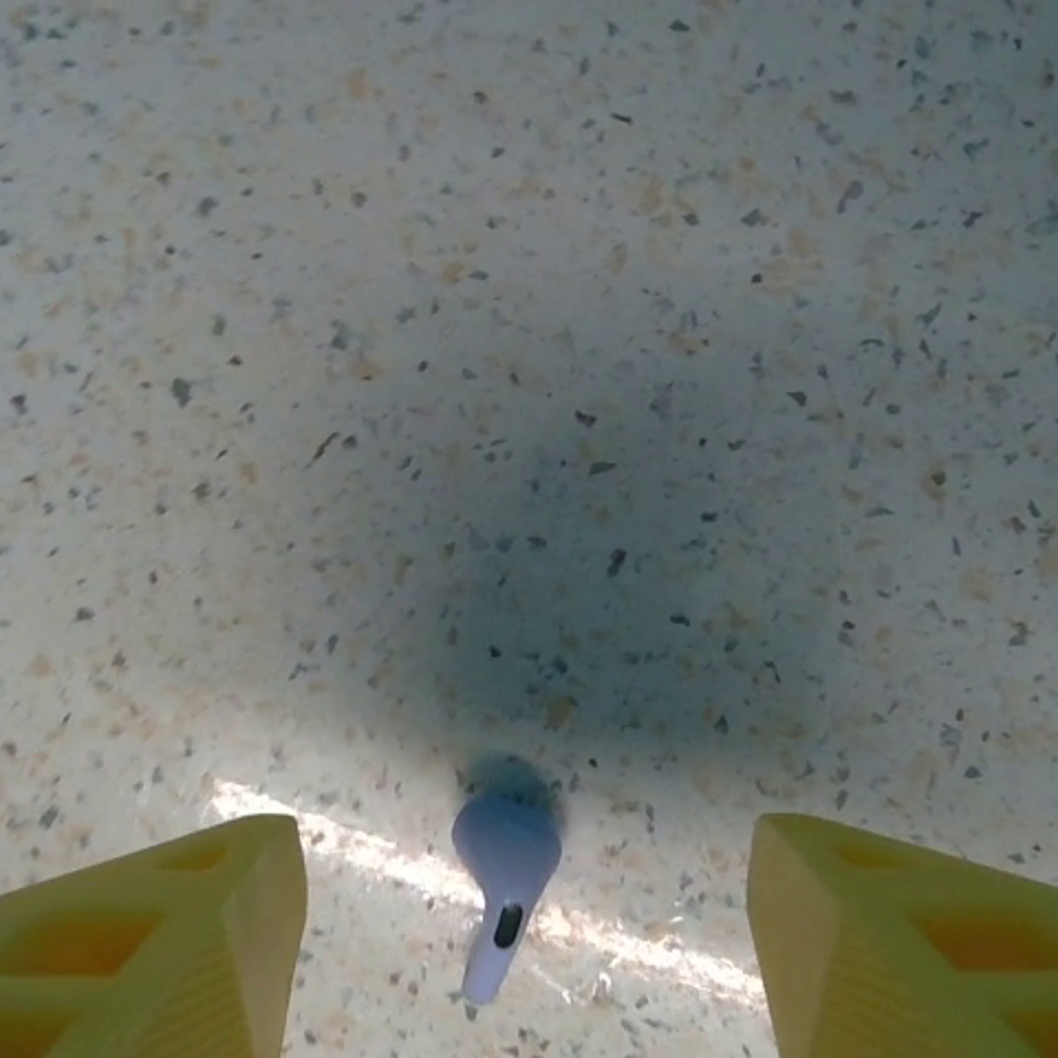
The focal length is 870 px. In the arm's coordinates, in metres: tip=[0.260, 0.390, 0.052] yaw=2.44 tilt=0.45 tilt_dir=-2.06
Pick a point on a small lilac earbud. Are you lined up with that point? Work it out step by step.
Small lilac earbud: pixel (505, 838)
Spot straight below the gripper: (550, 758)
Gap right in the picture ≈ -0.006 m
Gap up in the picture ≈ -0.010 m
Picture right, in the arm's axes = (cos(yaw), sin(yaw)) = (cos(2.44), sin(2.44)) = (-0.764, 0.645)
Picture up, in the arm's axes = (-sin(yaw), cos(yaw)) = (-0.645, -0.764)
Move = gap right · picture right + gap up · picture up = -0.006 · (-0.764, 0.645) + (-0.010) · (-0.645, -0.764) = (0.011, 0.004) m
New position = tip + move = (0.260, 0.390) + (0.011, 0.004) = (0.271, 0.394) m
Distance to move = √(0.011² + 0.004²) = 0.012 m
Lined up (within 0.02 m)? 0.012 < 0.02, so yes
